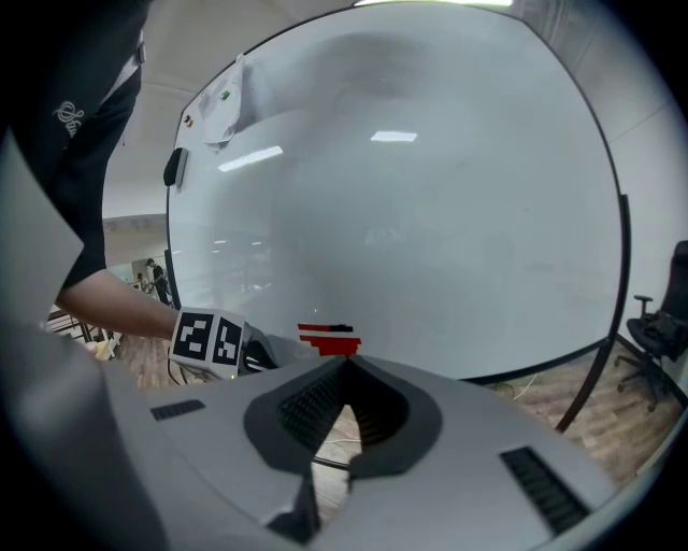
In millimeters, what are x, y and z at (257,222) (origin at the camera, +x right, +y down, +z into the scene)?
(-153, -91, 248)

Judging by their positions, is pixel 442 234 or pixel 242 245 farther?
pixel 242 245

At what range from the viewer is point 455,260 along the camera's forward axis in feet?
0.591

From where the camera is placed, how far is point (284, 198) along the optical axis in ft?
0.746

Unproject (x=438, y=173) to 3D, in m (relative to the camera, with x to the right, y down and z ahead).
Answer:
(0.113, -0.127, 0.167)

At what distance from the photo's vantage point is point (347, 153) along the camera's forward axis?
0.192 m

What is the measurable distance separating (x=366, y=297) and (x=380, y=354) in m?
0.092

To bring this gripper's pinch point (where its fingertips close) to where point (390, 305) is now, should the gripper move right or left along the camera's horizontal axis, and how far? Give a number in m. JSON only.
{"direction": "right", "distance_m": 0.065}

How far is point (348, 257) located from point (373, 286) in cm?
5.1

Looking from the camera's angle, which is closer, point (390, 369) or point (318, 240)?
point (390, 369)

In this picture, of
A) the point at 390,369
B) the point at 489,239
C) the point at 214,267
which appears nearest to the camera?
the point at 390,369

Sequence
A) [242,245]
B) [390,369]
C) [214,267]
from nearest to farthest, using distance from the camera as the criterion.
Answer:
[390,369]
[242,245]
[214,267]

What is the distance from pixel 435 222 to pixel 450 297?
0.098 m

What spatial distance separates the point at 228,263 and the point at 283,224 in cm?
15.9

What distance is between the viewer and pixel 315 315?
246 mm

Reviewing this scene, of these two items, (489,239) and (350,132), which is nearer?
(489,239)

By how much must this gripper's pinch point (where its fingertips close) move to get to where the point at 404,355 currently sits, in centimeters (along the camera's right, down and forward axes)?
(9.1, 6.5, 11.0)

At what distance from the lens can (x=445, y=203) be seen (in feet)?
0.564

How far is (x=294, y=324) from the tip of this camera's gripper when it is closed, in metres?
0.178

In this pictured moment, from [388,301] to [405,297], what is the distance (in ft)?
0.077

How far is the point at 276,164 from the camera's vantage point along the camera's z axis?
8.71 inches

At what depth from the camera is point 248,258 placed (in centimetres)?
26.5

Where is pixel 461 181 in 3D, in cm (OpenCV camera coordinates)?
(14.2, -11.8, 16.1)

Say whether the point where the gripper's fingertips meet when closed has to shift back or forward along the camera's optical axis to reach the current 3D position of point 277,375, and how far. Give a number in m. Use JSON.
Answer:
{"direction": "back", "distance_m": 0.035}

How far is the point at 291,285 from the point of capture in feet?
0.816

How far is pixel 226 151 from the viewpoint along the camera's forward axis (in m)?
0.246
